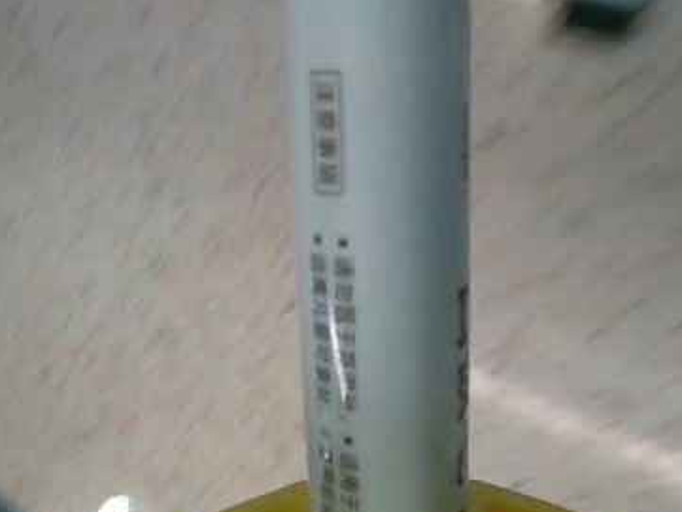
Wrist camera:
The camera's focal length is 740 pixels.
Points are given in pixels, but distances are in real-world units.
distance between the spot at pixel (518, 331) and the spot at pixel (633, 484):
4 centimeters
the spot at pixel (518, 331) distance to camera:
15 centimeters
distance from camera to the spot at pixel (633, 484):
14 centimeters
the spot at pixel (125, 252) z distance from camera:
23 centimeters
